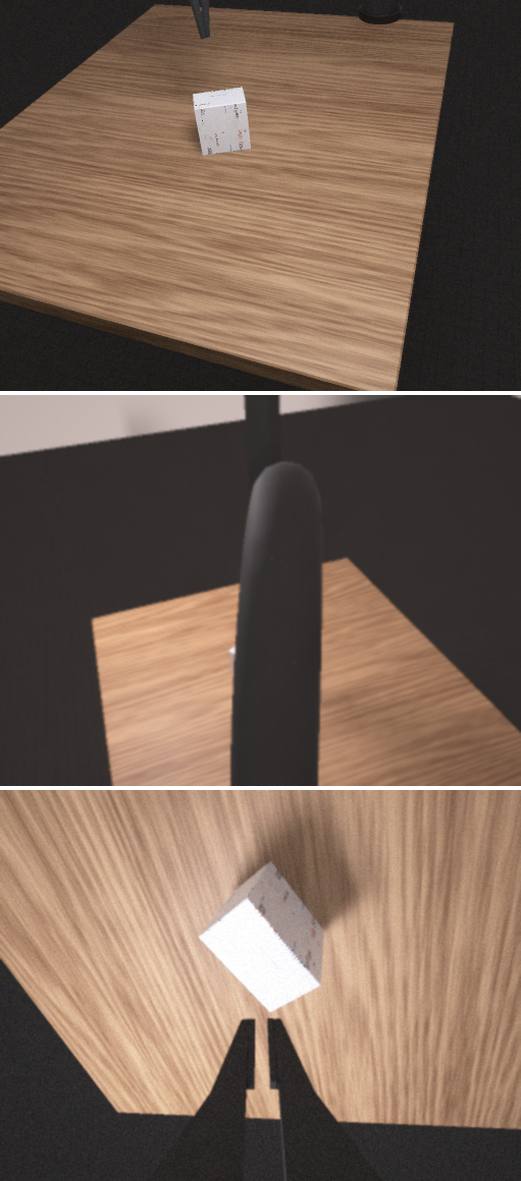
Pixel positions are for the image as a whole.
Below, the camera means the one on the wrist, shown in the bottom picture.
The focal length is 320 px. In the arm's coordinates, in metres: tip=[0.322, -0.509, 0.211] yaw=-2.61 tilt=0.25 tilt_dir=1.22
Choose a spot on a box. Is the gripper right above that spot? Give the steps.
Box: at (267, 938)
Where the gripper would land: (298, 888)
Error right in the image ≈ -0.011 m
Error up in the image ≈ -0.004 m
Image right, in the arm's axes = (cos(yaw), sin(yaw)) = (cos(-2.61), sin(-2.61)) = (-0.862, -0.507)
Image up, in the arm's axes = (-sin(yaw), cos(yaw)) = (0.507, -0.862)
Move = error right * image right + error up * image up = -0.011 * (-0.862, -0.507) + (-0.004) * (0.507, -0.862) = (0.007, 0.009) m
Goal = tip + move = (0.322, -0.509) + (0.007, 0.009) = (0.329, -0.500) m
Distance to move = sqrt(0.007^2 + 0.009^2) = 0.011 m
Lined up (within 0.02 m)? 0.011 < 0.02, so yes
